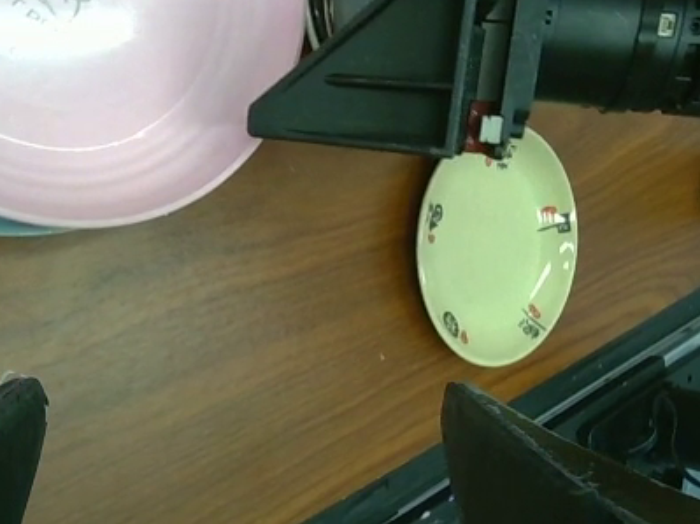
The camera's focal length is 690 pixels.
depth at the surface at 651,198:
584 millimeters
Distance (the pink plate located at 60,30, the surface at 253,181):
120 millimeters
the pink plate located at 60,30 depth (from camera):
246 millimeters
the surface at 471,400 / the surface at 651,198 distance:
509 millimeters
